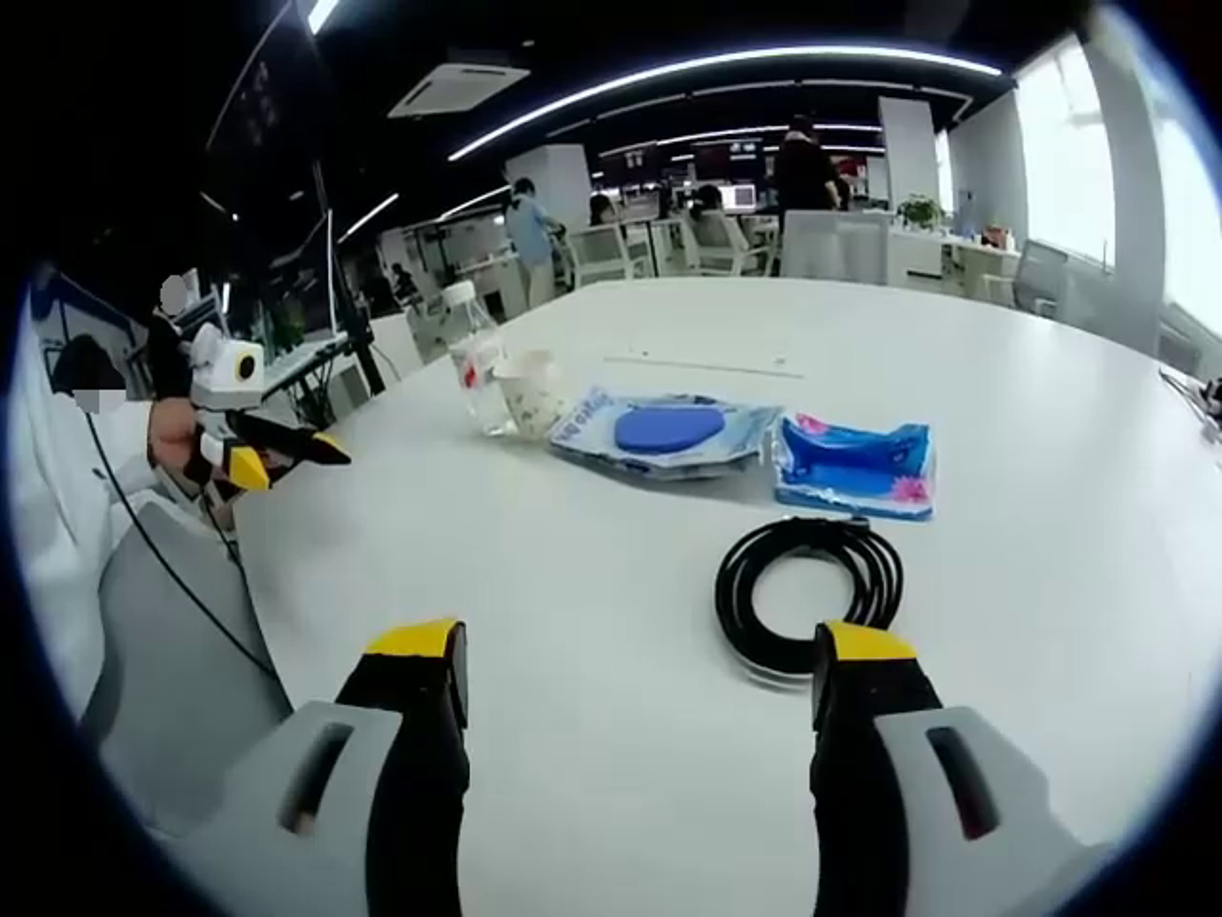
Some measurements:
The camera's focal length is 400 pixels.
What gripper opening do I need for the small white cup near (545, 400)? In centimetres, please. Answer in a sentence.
Edge to edge, the small white cup near (545, 400) spans 5.8 centimetres.
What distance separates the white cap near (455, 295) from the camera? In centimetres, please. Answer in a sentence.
The camera sees the white cap near (455, 295) at a depth of 37.2 centimetres.
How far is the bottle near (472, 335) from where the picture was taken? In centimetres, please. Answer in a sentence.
The z-distance from the camera to the bottle near (472, 335) is 38.8 centimetres.
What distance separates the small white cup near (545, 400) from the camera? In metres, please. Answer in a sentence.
Relative to the camera, the small white cup near (545, 400) sits at a depth of 0.394 metres.
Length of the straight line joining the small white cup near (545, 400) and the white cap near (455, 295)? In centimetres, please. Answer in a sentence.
The white cap near (455, 295) lies at a distance from the small white cup near (545, 400) of about 15.0 centimetres.
